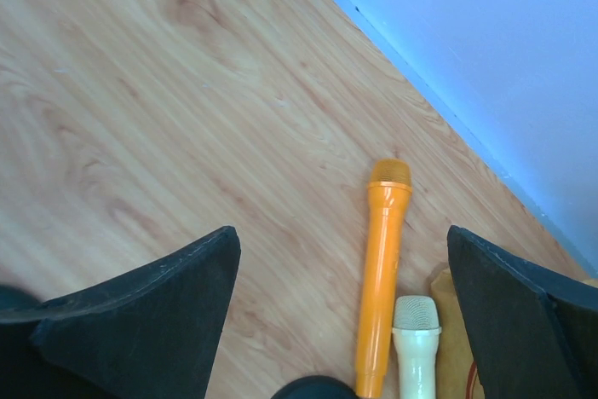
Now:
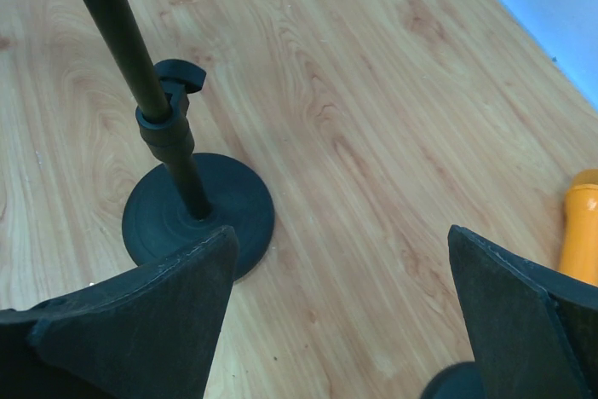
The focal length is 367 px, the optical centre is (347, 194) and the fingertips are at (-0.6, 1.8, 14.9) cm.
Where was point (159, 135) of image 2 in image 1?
out of view
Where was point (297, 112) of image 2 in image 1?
[52, 186]
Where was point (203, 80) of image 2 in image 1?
out of view
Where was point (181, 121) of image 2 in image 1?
out of view
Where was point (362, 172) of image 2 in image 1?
[152, 234]
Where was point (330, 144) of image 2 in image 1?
[106, 213]
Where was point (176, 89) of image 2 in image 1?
out of view
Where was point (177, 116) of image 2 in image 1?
out of view
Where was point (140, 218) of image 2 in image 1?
out of view
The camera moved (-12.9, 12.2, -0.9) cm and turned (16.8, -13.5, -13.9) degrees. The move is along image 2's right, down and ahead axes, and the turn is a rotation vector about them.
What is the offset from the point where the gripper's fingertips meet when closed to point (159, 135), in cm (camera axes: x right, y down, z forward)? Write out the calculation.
Match in image 1: out of view, so can't triangulate
Depth by eye: about 17.9 cm
Right of the camera = (x - centre x) * depth / focal length = (159 - 347) * 17.9 / 367 = -9.2 cm
Down from the camera = (y - centre y) * depth / focal length = (135 - 194) * 17.9 / 367 = -2.9 cm
Offset = (right, down, depth) - fingertips = (-9.2, -2.9, 17.9) - (-0.6, 1.8, 14.9) = (-8.6, -4.7, 3.0) cm
Would closing now pinch that exact spot? no
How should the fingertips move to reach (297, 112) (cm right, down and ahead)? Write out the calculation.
Match in image 1: (52, 186)
Lens distortion: small
With the camera's turn undone = (52, 186) rotated by (-16.8, 13.5, 13.9) degrees = (168, 236)
Shift in x = 168 - 297 = -129 px
Pixels from centre = 168 - 347 = -179 px
Depth = (focal length * move right - pixels from centre * move ahead) / shift = (367 * (-12.9) - (-179) * (-0.9)) / (-129) = (-4734.3 - 161.1) / (-129) = -4895.4 / (-129) = 37.9 cm
Right of the camera = (x - centre x) * depth / focal length = (297 - 347) * 37.9 / 367 = -5.2 cm
Down from the camera = (y - centre y) * depth / focal length = (112 - 194) * 37.9 / 367 = -8.5 cm
Offset = (right, down, depth) - fingertips = (-5.2, -8.5, 37.9) - (-0.6, 1.8, 14.9) = (-4.6, -10.3, 23.0) cm
Would closing now pinch that exact spot? no
